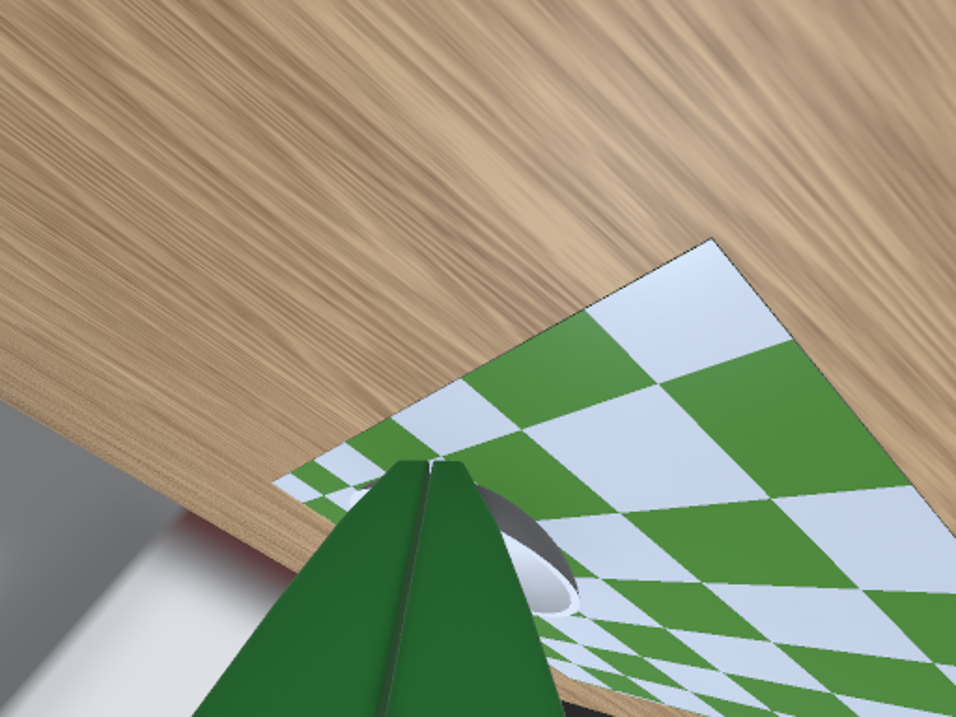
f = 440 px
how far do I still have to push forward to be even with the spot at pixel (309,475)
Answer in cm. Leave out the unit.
11
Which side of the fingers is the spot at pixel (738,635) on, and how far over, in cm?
10 to the right
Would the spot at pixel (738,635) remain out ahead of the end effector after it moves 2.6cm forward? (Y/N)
Y
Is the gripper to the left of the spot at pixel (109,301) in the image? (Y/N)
N
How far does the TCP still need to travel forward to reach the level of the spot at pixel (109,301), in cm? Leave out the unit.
9
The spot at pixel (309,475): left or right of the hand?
left
